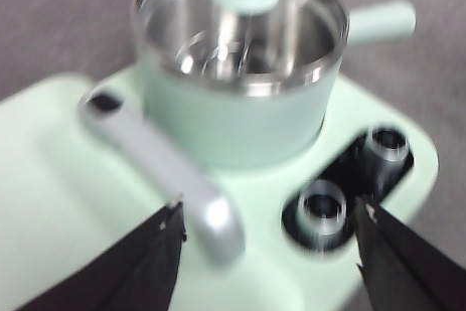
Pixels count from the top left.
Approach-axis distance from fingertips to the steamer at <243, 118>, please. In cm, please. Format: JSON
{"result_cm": 17}
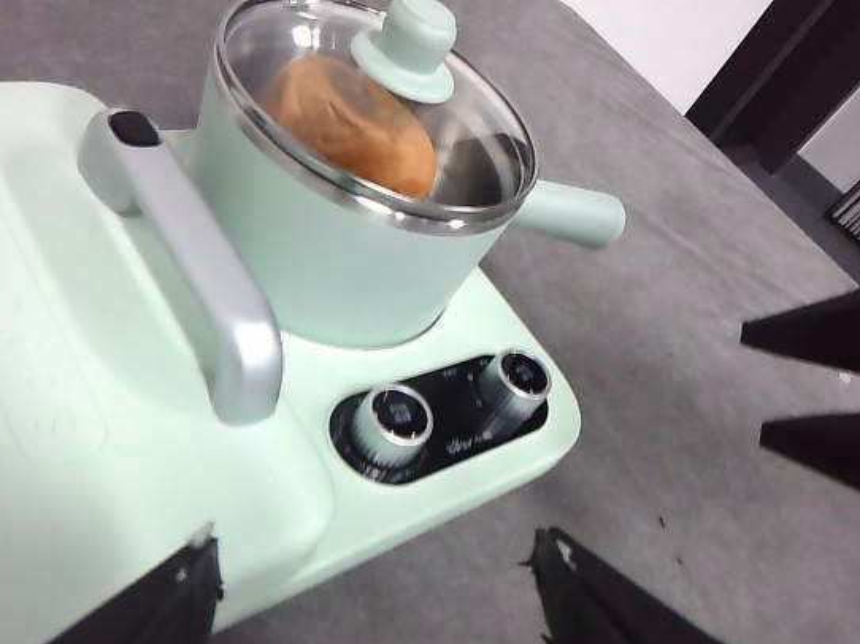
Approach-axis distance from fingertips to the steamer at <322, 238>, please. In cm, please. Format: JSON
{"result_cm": 19}
